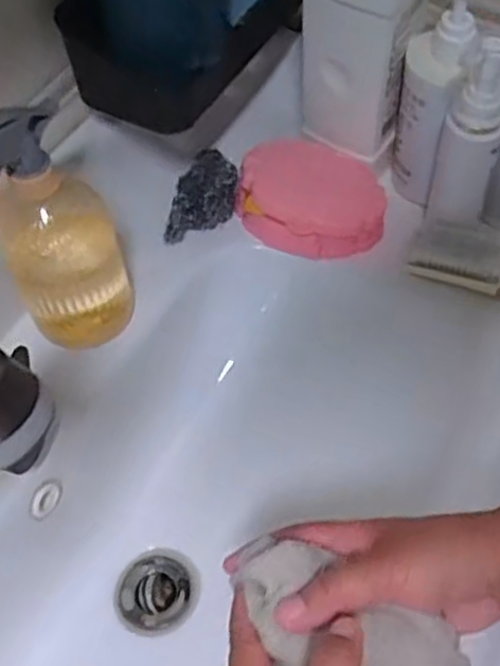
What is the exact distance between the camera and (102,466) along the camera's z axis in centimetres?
62.6

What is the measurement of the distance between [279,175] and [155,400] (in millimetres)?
209

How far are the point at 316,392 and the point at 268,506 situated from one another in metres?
0.109

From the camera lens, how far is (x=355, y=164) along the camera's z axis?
0.635 metres

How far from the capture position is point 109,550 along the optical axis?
621 millimetres

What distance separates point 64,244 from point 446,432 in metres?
0.343

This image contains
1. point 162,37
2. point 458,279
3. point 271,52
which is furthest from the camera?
point 271,52

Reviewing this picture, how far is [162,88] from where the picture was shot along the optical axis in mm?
560

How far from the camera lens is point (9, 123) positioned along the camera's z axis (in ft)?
1.562

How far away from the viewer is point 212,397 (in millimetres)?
638

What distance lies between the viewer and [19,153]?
0.486m

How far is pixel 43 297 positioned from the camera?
572mm

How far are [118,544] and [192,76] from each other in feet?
1.214

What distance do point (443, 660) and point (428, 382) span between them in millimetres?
299

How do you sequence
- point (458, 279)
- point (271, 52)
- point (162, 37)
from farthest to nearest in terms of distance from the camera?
point (271, 52)
point (458, 279)
point (162, 37)

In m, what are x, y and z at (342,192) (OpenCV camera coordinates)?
(0.076, -0.113, 0.621)

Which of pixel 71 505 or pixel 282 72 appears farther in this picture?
pixel 282 72

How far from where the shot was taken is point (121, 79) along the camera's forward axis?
563mm

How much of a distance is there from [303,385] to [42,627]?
283 mm

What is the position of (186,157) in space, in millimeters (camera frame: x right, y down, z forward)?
(-54, -153, 685)

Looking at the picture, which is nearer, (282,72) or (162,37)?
(162,37)

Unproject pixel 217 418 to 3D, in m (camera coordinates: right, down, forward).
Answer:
(-0.027, 0.074, 0.641)

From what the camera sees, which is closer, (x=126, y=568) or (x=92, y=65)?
(x=92, y=65)
